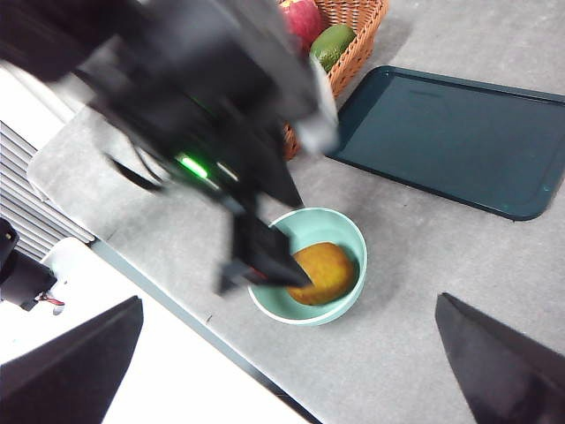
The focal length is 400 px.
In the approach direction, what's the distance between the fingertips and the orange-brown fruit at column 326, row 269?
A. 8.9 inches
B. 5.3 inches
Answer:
A
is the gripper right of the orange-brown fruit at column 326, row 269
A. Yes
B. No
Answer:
B
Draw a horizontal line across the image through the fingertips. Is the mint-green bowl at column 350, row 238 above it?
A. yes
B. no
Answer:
A
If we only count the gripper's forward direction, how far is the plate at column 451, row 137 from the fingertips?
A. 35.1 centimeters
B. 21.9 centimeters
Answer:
A
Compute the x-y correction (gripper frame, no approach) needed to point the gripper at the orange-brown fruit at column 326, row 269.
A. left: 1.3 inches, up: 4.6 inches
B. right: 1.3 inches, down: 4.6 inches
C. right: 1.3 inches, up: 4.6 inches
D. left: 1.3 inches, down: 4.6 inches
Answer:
B
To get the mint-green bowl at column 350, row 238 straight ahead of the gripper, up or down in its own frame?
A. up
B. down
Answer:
B
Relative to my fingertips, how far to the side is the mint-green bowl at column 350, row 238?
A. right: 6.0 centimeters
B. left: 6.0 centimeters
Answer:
A
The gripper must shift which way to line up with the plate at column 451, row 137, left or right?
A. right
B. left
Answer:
A
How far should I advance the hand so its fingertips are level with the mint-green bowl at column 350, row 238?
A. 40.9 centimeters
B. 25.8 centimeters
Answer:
B
